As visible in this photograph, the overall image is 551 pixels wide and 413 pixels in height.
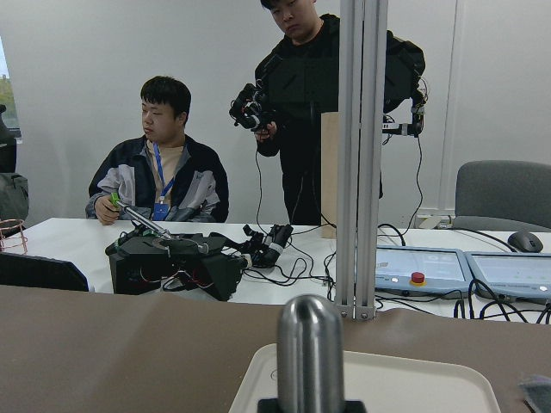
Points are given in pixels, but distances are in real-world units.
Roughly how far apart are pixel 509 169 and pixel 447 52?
0.950 metres

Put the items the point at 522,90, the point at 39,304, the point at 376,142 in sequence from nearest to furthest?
the point at 376,142, the point at 39,304, the point at 522,90

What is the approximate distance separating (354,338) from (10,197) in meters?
2.255

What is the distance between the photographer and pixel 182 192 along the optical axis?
67.49 inches

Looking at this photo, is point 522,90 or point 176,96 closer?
point 176,96

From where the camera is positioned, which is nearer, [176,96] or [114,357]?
[114,357]

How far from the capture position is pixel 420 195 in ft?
8.423

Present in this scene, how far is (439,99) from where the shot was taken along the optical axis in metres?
2.378

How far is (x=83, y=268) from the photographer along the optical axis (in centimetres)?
112.4

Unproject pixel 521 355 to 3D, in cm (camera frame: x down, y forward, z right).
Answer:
(21.3, 56.0, 34.6)

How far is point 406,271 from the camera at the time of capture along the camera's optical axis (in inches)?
38.46

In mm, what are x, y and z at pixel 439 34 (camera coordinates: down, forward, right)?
(-978, 2277, 934)

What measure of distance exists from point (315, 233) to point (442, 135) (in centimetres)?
151.0

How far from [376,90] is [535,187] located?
1.437 m

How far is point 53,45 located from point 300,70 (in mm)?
2137

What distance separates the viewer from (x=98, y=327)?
0.665 metres

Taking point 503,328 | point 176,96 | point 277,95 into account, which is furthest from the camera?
point 176,96

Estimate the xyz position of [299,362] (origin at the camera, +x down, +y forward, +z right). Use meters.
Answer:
(0.045, 0.113, 0.006)

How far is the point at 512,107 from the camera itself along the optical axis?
2.335 meters

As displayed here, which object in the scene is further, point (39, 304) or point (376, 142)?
point (39, 304)

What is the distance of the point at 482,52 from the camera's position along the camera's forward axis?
227.1cm

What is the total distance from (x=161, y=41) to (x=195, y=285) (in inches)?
80.75

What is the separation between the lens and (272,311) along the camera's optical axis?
2.260ft
